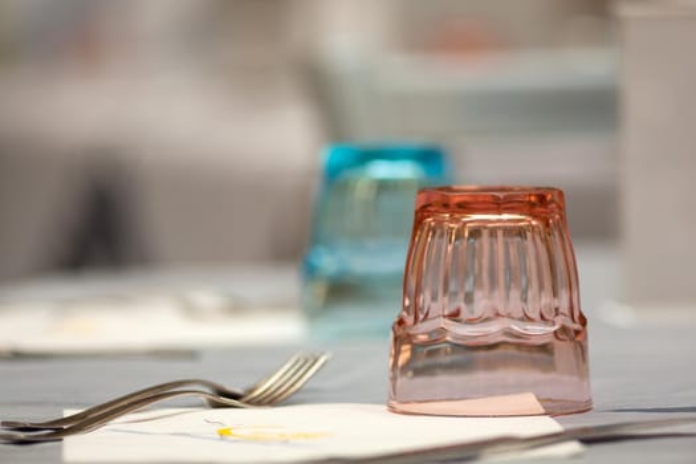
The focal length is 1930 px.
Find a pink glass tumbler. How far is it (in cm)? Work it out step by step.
Position in the image: (489, 306)
Opposite edges: (489, 415), (492, 187)
Apparent span = √((492 - 489)² + (415 - 187)²) = 228 px
Real span ≈ 9.2 cm
Depth = focal length × real span / apparent span = 1930 × 9.2 / 228 = 77.9 cm
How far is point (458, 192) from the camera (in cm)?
77.6
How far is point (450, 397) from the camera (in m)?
0.76
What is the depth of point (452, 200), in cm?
77.8
